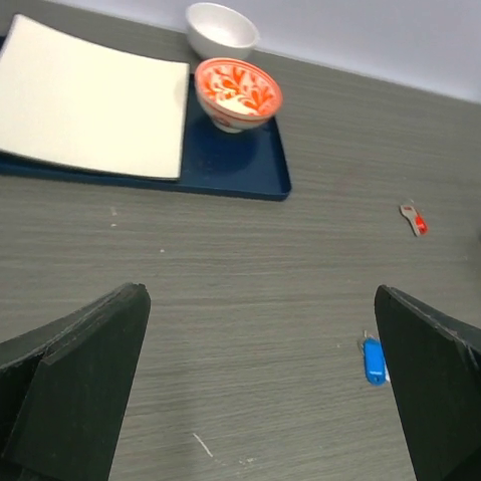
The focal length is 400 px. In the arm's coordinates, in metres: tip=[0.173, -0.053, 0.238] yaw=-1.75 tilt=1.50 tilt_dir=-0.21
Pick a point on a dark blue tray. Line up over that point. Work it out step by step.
Dark blue tray: at (243, 165)
Where the gripper would land: (171, 415)
Offset right in the picture ≈ 0.051 m
Offset up in the picture ≈ 0.303 m
Picture right, in the arm's axes = (cos(yaw), sin(yaw)) = (cos(-1.75), sin(-1.75)) = (-0.178, -0.984)
Picture up, in the arm's axes = (-sin(yaw), cos(yaw)) = (0.984, -0.178)
Move = offset right · picture right + offset up · picture up = 0.051 · (-0.178, -0.984) + 0.303 · (0.984, -0.178) = (0.289, -0.104) m
New position = tip + move = (0.173, -0.053) + (0.289, -0.104) = (0.462, -0.157) m
Distance to move = √(0.289² + (-0.104)²) = 0.307 m
Lined up to begin with (within 0.02 m)? 0.307 ≥ 0.02, so no
